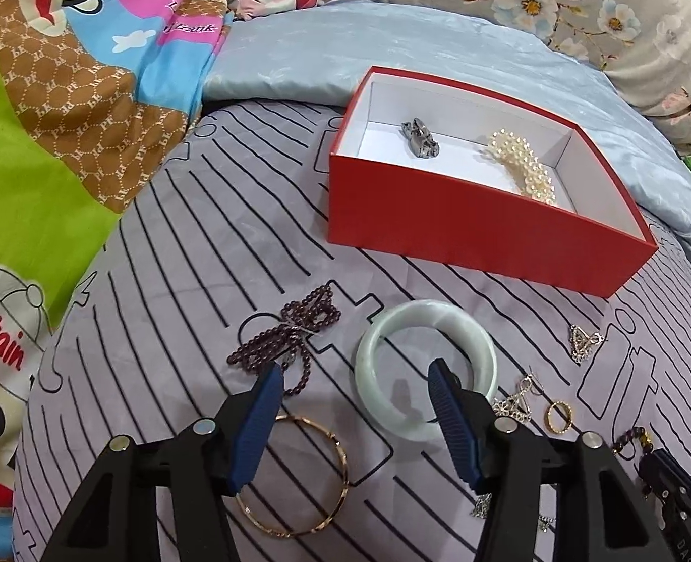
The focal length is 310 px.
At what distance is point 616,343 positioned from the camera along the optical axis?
161mm

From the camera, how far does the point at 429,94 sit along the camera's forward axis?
0.257 meters

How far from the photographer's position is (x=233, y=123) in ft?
0.933

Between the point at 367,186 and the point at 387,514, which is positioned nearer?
the point at 387,514

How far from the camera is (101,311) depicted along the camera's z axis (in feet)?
0.507

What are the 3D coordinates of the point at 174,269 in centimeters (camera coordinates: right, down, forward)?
(-10.9, -0.7, 17.7)

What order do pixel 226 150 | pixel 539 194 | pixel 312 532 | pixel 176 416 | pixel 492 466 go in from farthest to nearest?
pixel 226 150
pixel 539 194
pixel 176 416
pixel 312 532
pixel 492 466

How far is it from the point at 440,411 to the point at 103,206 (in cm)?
34.8

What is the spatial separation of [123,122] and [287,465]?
375 mm

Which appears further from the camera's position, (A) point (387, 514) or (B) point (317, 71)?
(B) point (317, 71)

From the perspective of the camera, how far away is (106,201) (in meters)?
0.255

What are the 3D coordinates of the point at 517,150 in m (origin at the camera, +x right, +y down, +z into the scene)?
(0.166, -0.128, 0.249)

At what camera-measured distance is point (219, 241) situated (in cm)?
19.3

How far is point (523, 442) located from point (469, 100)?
30.1cm

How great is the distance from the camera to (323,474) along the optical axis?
0.124 metres

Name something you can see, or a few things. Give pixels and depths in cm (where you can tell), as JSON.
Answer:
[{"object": "pearl bracelet", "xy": [524, 165]}, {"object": "thin gold bangle", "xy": [333, 485]}, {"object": "red box", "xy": [481, 226], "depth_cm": 16.0}, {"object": "pale jade bangle", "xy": [384, 401]}, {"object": "dark bead necklace", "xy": [272, 344]}]

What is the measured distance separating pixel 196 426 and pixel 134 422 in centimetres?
9.4

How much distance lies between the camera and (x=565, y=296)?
0.600ft
